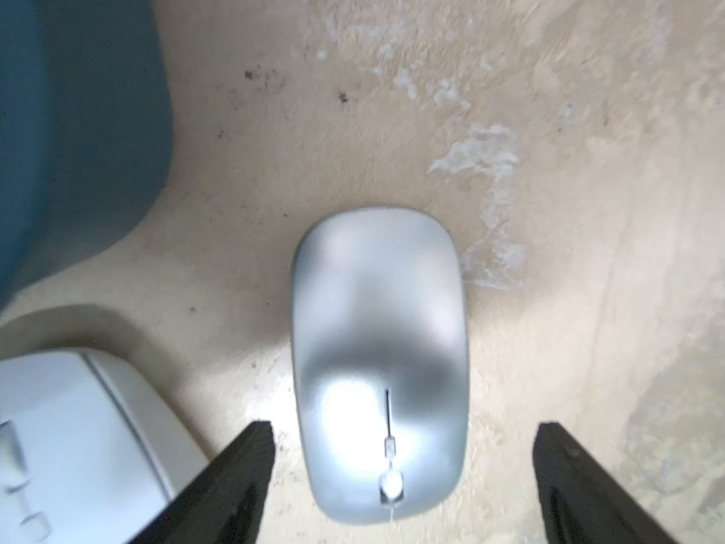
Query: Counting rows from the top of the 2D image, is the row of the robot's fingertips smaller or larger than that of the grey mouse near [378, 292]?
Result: The row number is larger for the robot's fingertips.
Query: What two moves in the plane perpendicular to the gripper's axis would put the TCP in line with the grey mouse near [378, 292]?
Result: Move the gripper 0.4 inches left and 1.1 inches up.
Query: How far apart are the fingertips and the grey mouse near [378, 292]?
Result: 1.5 inches in a straight line.
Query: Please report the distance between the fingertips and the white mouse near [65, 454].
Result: 3.7 inches.
